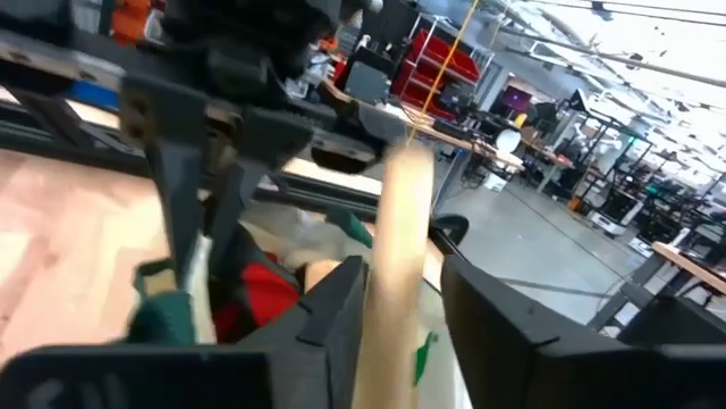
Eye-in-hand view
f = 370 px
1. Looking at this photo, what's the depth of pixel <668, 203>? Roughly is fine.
Looks like 445 centimeters.
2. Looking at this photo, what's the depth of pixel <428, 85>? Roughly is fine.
Looks like 455 centimeters.
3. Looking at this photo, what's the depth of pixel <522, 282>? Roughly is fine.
Looks like 286 centimeters.
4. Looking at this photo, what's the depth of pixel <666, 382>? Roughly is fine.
Looks like 4 centimeters.
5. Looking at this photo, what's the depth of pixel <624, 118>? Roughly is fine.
Looks like 477 centimeters.
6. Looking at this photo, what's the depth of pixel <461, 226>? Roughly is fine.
Looks like 67 centimeters.
